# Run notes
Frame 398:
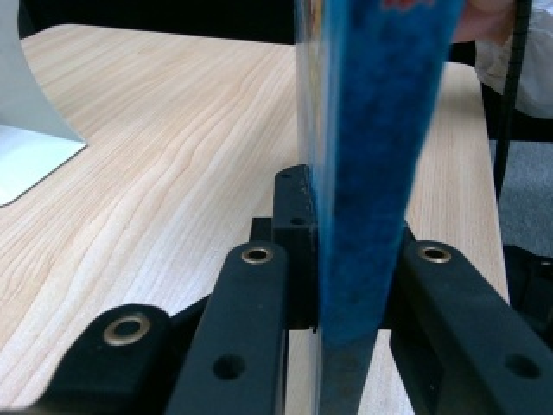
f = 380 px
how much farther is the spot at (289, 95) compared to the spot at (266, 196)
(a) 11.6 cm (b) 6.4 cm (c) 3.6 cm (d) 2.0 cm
(a) 11.6 cm
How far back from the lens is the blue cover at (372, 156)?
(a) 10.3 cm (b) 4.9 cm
(b) 4.9 cm
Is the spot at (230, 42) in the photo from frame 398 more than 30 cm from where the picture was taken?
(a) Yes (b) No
(a) Yes
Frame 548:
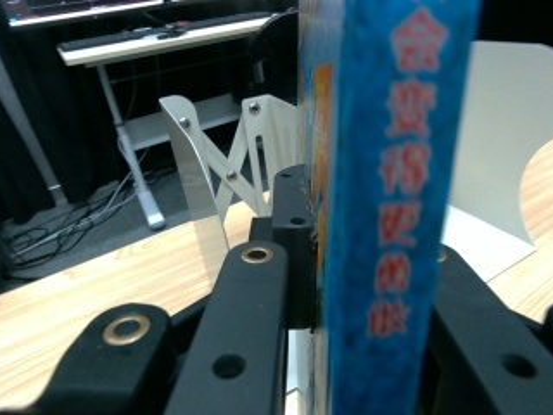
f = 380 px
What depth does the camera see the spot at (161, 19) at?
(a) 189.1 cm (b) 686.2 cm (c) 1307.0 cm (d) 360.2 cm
(a) 189.1 cm
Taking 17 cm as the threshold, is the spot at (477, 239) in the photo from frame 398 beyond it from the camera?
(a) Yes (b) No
(a) Yes
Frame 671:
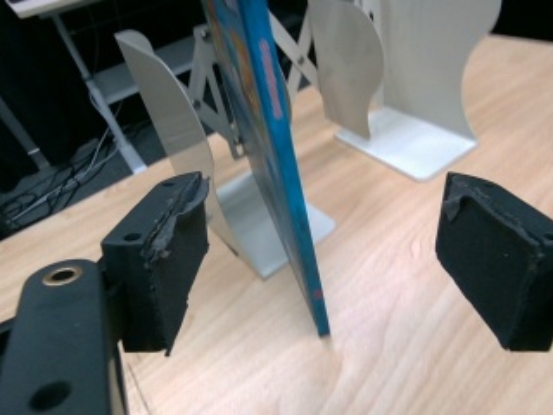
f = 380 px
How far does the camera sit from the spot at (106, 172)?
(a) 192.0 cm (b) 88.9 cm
(a) 192.0 cm
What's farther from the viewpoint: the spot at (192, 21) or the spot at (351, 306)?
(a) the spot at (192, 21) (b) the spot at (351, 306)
(a) the spot at (192, 21)
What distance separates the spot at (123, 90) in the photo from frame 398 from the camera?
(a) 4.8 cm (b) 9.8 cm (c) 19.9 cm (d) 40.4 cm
(d) 40.4 cm
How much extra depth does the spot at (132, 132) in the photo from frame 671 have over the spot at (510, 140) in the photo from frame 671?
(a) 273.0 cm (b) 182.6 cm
(b) 182.6 cm
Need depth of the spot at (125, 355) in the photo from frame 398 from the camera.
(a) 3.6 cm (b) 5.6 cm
(b) 5.6 cm
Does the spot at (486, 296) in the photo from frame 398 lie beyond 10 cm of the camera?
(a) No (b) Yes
(a) No
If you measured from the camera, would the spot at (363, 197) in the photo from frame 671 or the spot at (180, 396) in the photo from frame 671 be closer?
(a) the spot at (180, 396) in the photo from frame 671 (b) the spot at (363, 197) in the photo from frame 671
(a) the spot at (180, 396) in the photo from frame 671
